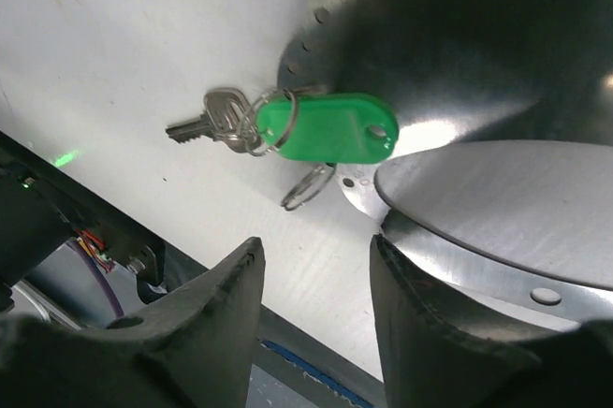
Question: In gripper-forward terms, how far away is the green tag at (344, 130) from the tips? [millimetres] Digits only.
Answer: 9

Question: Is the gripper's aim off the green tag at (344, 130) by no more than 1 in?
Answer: No.

